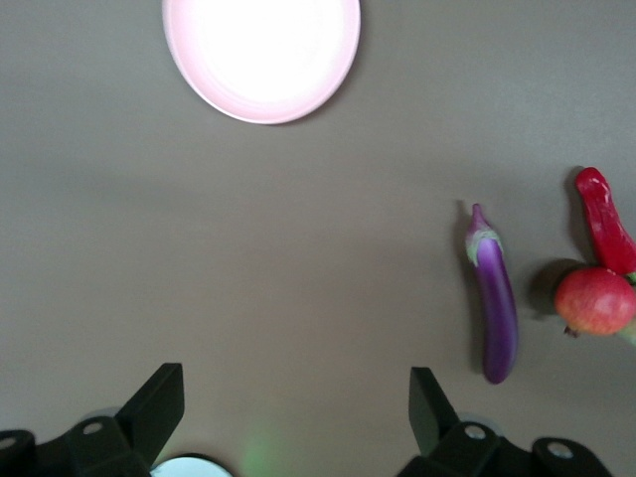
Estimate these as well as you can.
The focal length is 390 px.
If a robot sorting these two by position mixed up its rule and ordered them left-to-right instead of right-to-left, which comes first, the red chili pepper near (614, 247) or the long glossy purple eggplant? the long glossy purple eggplant
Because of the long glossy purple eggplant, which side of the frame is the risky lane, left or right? right
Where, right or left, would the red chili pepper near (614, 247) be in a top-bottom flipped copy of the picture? right
